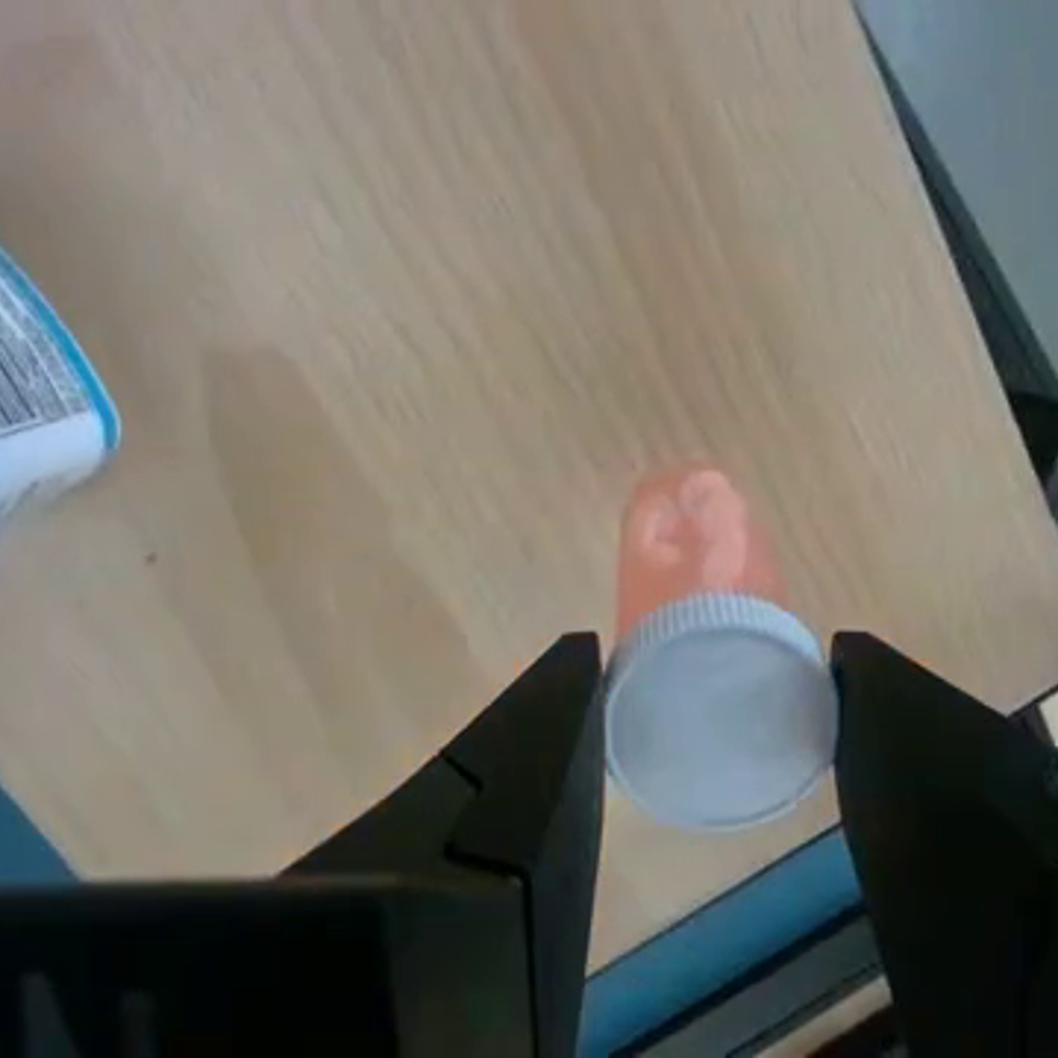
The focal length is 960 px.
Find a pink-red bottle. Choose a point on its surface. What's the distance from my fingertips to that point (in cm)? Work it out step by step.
Where the fingertips would meet: at (742, 685), depth ≈ 10.9 cm
Pink-red bottle: at (724, 695), depth ≈ 9.9 cm
Forward = object depth - fingertip depth = 9.9 - 10.9 = -1.0 cm
Right of the fingertips ≈ -0.3 cm
Down from the fingertips ≈ -0.1 cm
Distance = √(forward² + right² + down²) = √((-1.0)² + (-0.3)² + (-0.1)²) = 1.0 cm
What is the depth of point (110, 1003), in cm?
3.4
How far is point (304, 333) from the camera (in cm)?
16.1
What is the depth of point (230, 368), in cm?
15.9
